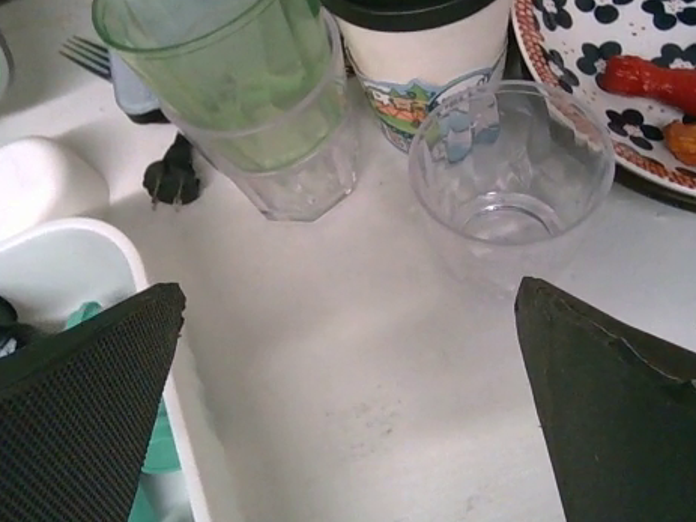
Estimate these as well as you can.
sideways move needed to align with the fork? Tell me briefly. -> I'd say 18.4 centimetres left.
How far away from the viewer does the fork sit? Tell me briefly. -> Roughly 41.2 centimetres.
